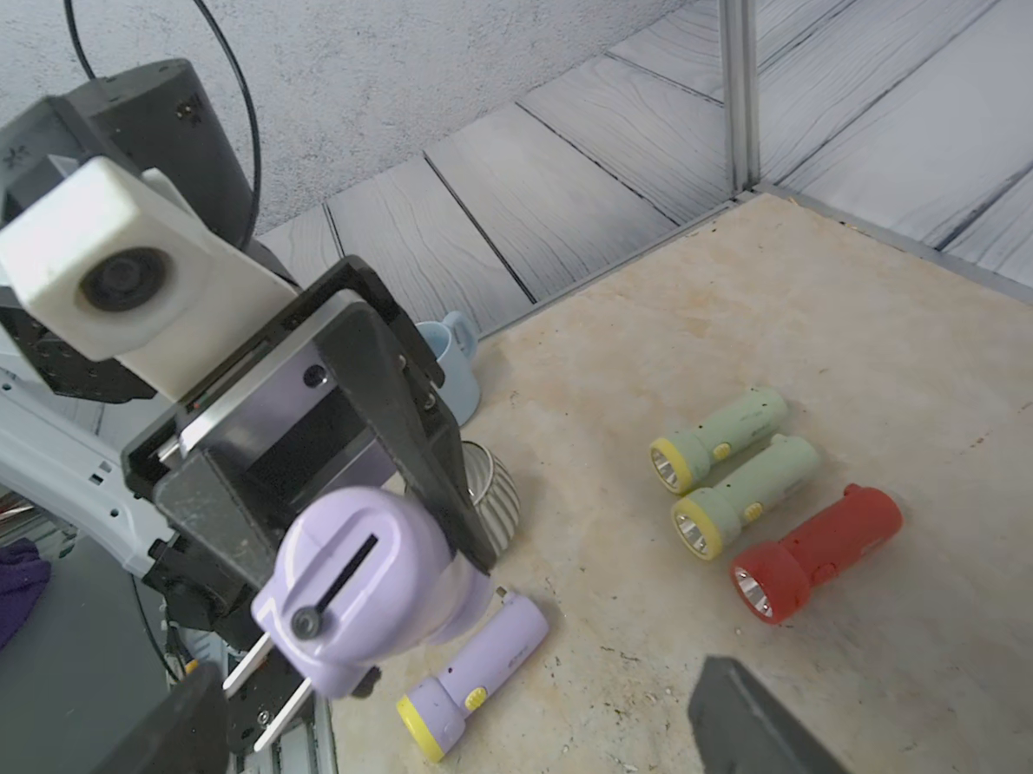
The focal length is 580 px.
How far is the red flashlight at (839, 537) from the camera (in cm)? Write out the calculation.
Physical size ≈ 12.3 cm
Edges: (743, 598), (895, 503)
Size in pixels = √((895 - 743)² + (598 - 503)²) = 179 px
Depth = focal length · physical size / size in pixels = 580 · 12.3 / 179 = 39.9 cm
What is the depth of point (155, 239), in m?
0.127
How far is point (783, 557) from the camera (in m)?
0.394
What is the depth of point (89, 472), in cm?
42.3
